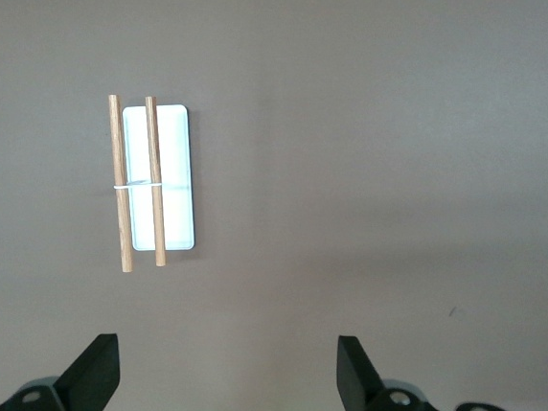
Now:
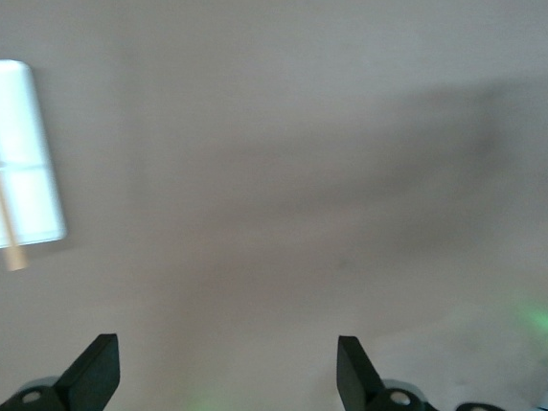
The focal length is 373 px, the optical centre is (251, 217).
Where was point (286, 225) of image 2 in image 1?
[395, 262]
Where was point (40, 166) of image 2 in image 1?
[187, 187]
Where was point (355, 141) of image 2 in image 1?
[475, 185]
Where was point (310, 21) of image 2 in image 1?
[433, 71]
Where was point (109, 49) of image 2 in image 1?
[251, 96]
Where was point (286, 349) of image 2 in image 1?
hidden
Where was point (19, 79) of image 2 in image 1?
[182, 119]
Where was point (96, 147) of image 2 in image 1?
[231, 174]
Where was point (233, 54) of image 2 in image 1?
[356, 100]
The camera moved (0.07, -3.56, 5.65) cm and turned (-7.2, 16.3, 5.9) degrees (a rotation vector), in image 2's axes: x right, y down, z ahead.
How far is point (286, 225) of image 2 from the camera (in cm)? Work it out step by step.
Match in image 1: (395, 262)
Lens distortion: small
Corrected for the turn = (395, 262) rotated by (7.2, -16.3, -5.9) degrees = (283, 205)
Parallax in y = 205 - 225 = -20 px
Pixels from centre = 205 - 217 = -12 px
Depth = (focal length × move down - pixels from centre × move ahead) / parallax = (373 × (-3.56) - (-12) × 5.65) / (-20) = (-1327.88 - (-67.8)) / (-20) = -1260.08 / (-20) = 63.0 cm
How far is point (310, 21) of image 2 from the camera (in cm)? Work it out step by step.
Match in image 1: (433, 71)
Lens distortion: small
Corrected for the turn = (433, 71) rotated by (7.2, -16.3, -5.9) degrees = (304, 17)
Parallax in x = 304 - 310 = -6 px, too small to triangulate
Estimated depth ≈ 55.7 cm
